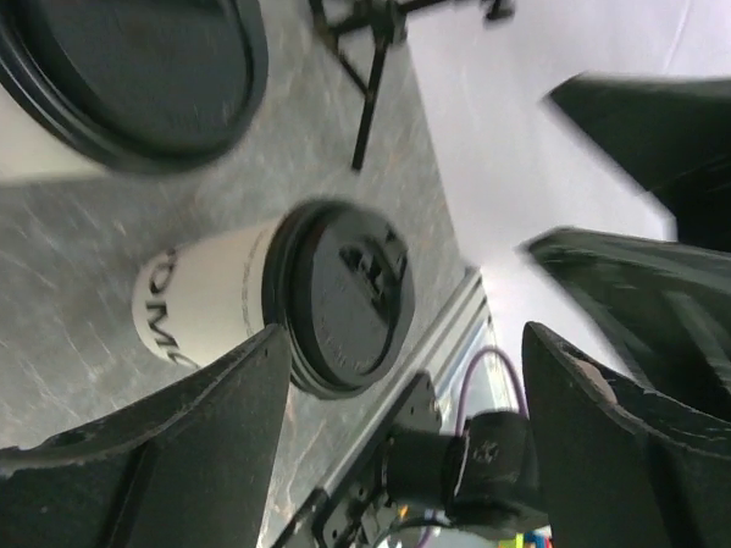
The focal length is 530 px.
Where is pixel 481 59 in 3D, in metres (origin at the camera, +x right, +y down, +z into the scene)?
(0.126, -0.232, 0.558)

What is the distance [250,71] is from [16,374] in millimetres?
158

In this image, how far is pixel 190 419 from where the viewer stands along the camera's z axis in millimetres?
86

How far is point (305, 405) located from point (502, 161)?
372mm

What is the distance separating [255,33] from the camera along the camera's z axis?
184 millimetres

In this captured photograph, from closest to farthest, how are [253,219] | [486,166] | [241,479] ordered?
[241,479], [253,219], [486,166]

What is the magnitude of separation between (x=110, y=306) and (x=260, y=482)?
177 mm

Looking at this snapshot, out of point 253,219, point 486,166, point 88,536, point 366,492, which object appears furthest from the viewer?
point 486,166

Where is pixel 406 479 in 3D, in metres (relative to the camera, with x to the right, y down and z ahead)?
(0.034, 0.163, 0.417)

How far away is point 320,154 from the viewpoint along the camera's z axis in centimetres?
41.2

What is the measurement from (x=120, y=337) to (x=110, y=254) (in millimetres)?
41

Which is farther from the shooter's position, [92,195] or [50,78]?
[92,195]

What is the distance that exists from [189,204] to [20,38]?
17.7 cm

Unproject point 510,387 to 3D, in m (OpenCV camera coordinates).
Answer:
(0.209, 0.163, 0.743)

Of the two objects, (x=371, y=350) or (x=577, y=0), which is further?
(x=577, y=0)

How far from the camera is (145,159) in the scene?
0.511ft

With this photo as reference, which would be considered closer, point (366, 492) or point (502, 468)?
point (502, 468)

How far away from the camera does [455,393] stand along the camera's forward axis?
1.946 ft

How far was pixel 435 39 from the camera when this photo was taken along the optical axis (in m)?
0.568

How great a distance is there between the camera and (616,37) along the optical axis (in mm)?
494

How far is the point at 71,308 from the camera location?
0.811 feet

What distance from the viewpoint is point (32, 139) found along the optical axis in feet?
0.503

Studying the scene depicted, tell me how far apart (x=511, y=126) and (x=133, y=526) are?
57.8 centimetres
